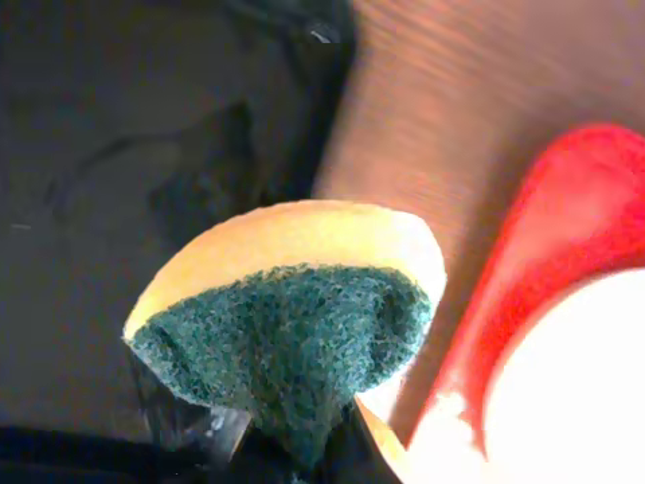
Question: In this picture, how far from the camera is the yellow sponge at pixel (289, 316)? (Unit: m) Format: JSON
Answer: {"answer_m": 0.073}

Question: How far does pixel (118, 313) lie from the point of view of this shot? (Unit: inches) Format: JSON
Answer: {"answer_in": 8.6}

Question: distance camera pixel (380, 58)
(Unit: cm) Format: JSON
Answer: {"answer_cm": 22.3}

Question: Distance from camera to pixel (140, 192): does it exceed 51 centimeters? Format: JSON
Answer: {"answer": false}

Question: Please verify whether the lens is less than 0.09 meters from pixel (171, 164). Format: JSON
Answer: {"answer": false}

